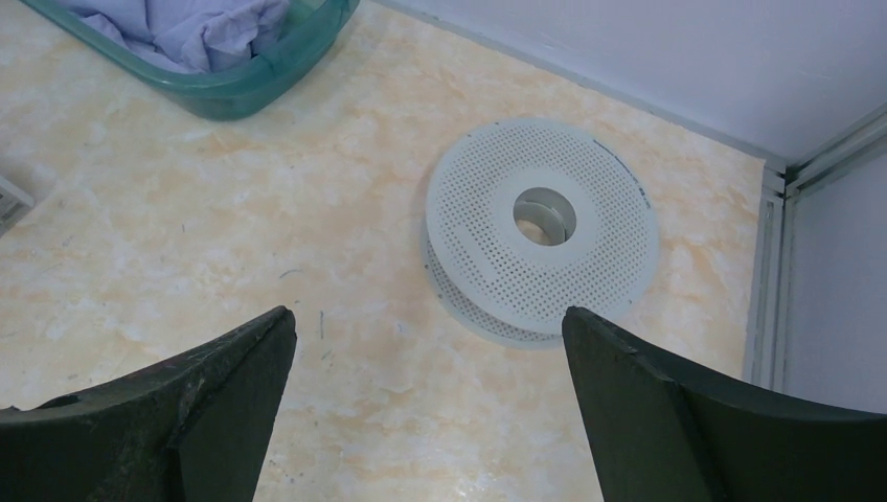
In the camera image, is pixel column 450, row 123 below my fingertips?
No.
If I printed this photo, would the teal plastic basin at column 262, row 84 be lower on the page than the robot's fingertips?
No.
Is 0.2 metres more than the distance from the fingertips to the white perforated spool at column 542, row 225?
no
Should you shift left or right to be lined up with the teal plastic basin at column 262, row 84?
It's left for the teal plastic basin at column 262, row 84.
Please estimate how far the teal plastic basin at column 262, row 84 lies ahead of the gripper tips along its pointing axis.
Around 0.277 metres forward.
